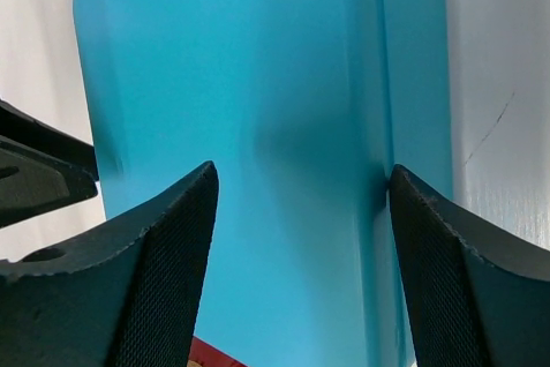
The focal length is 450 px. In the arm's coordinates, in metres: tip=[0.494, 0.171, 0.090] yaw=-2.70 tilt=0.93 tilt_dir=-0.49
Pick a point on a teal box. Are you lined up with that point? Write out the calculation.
Teal box: at (269, 43)
Going straight down, the gripper lands at: (308, 175)
Gap right in the picture ≈ -0.017 m
Gap up in the picture ≈ 0.043 m
Picture right, in the arm's axes = (cos(yaw), sin(yaw)) = (cos(-2.70), sin(-2.70)) = (-0.904, -0.427)
Picture up, in the arm's axes = (-sin(yaw), cos(yaw)) = (0.427, -0.904)
Move = gap right × picture right + gap up × picture up = -0.017 × (-0.904, -0.427) + 0.043 × (0.427, -0.904) = (0.034, -0.032) m
Target = tip + move = (0.494, 0.171) + (0.034, -0.032) = (0.528, 0.139) m
Length of the move = √(0.034² + (-0.032)²) = 0.047 m
Lined up (within 0.02 m)? 0.047 ≥ 0.02, so no
